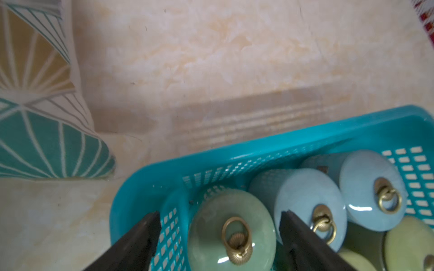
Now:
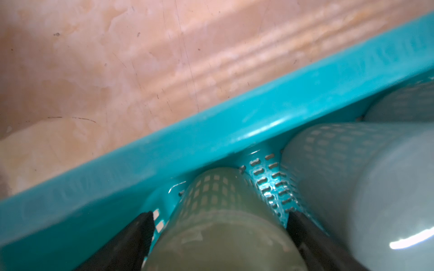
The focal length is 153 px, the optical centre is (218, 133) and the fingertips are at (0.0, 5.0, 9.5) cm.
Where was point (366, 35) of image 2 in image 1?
[304, 125]
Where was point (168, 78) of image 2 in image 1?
[196, 123]
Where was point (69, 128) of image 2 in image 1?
[120, 141]
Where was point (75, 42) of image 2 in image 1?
[143, 90]
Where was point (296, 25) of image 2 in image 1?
[270, 112]
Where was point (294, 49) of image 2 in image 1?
[269, 123]
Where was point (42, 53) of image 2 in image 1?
[119, 91]
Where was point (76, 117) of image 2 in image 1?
[128, 135]
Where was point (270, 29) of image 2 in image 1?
[257, 110]
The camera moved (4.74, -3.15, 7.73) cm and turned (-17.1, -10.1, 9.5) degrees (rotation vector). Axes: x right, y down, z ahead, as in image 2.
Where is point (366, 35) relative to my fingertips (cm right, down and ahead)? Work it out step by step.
In image 1: (304, 125)
Lens distortion: small
Corrected for the turn = (304, 125) rotated by (17.1, 10.1, -9.5) degrees = (346, 52)
Shift in x = 346 − 366 = -20 px
Pixels from centre = 346 − 218 = 128 px
Depth = (focal length × move right − pixels from centre × move ahead) ÷ shift = (153 × 4.74 − 128 × 7.73) ÷ (-20) = (725.22 − 989.44) ÷ (-20) = -264.22 ÷ (-20) = 13.2 cm
Right of the camera ≈ 12.8 cm
Down from the camera ≈ -8.0 cm
From the fingertips = (right, down, depth) − fingertips = (12.8, -8.0, 13.2) − (0.0, 5.0, 9.5) = (12.8, -13.0, 3.7) cm
Would the fingertips close on that exact spot? no
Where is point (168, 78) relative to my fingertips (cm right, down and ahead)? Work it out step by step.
In image 1: (196, 123)
Lens distortion: small
Corrected for the turn = (196, 123) rotated by (17.1, 10.1, -9.5) degrees = (217, 77)
Shift in x = 217 − 168 = 49 px
Pixels from centre = 217 − 218 = -1 px
Depth = (focal length × move right − pixels from centre × move ahead) ÷ shift = (153 × 4.74 − (-1) × 7.73) ÷ 49 = (725.22 − (-7.73)) ÷ 49 = 732.95 ÷ 49 = 15.0 cm
Right of the camera ≈ -5.0 cm
Down from the camera ≈ -5.1 cm
From the fingertips = (right, down, depth) − fingertips = (-5.0, -5.1, 15.0) − (0.0, 5.0, 9.5) = (-5.0, -10.1, 5.5) cm
Would the fingertips close on that exact spot? no
